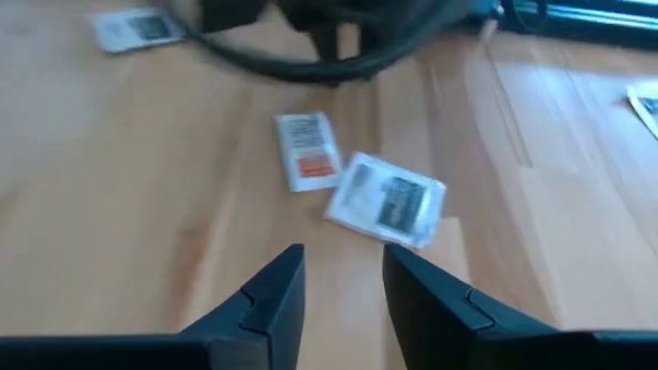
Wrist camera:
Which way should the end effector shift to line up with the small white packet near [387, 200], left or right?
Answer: right
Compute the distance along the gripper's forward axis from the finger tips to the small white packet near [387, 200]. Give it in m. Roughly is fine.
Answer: 0.09 metres
